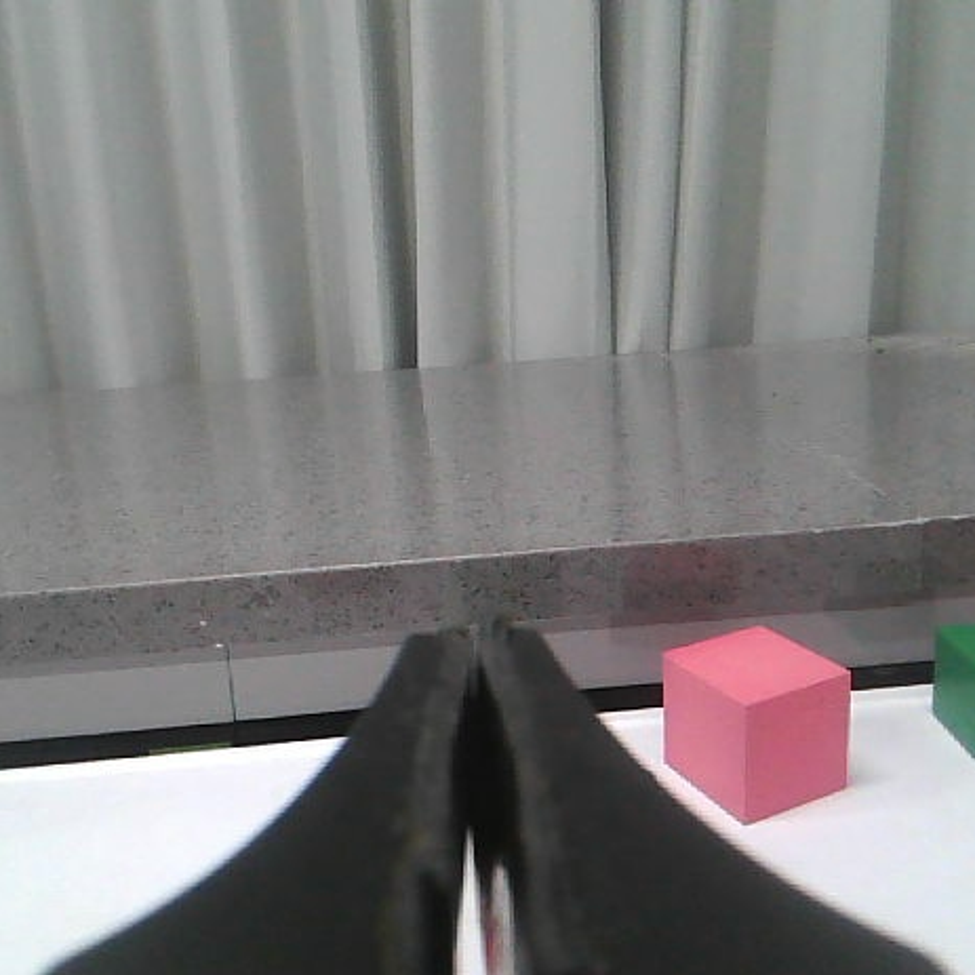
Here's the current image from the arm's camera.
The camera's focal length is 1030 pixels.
Point to the pink cube, then give the depth in centimetres. column 759, row 723, 44.8 cm
